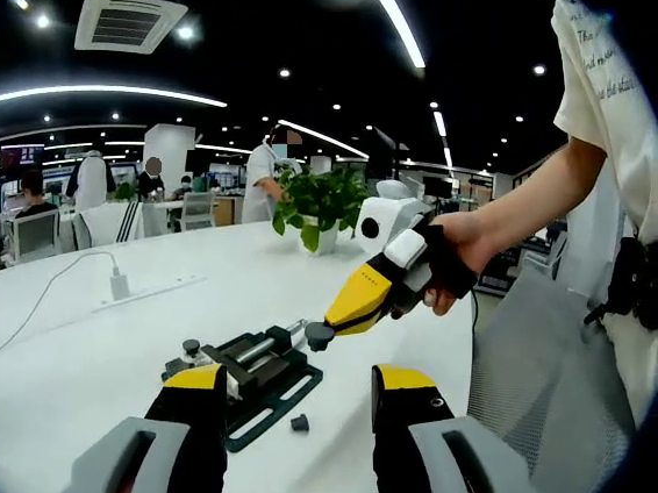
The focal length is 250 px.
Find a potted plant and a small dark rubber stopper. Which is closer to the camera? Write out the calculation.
Potted plant: at (321, 206), depth: about 75.3 cm
Small dark rubber stopper: at (300, 424), depth: about 19.5 cm
Depths: 19.5 < 75.3
Closer to the camera: small dark rubber stopper
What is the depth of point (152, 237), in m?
0.990
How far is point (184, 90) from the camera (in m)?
3.079
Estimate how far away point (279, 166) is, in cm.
157.8
